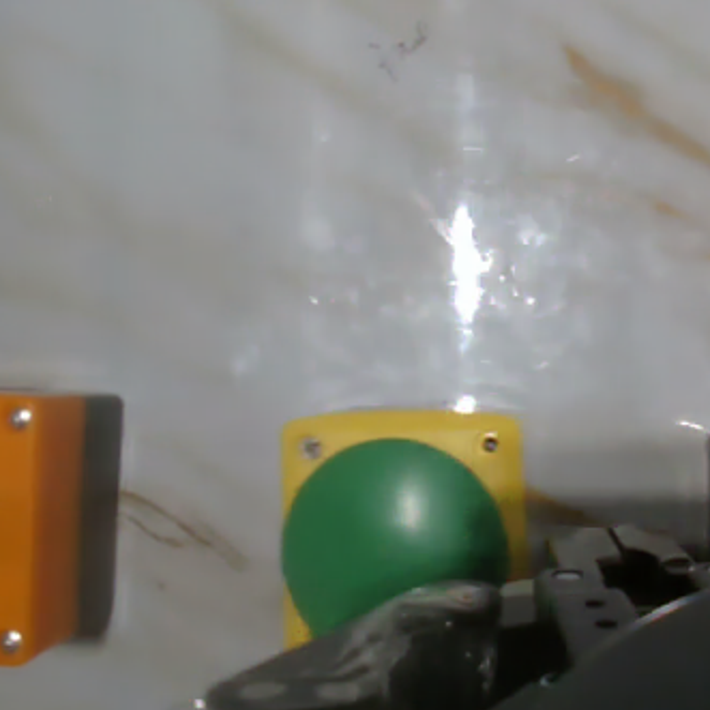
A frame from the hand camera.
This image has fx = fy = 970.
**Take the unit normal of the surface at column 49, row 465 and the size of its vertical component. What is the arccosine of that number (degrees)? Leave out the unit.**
85

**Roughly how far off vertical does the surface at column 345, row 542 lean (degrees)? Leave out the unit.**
87

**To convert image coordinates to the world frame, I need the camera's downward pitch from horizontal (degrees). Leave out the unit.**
82

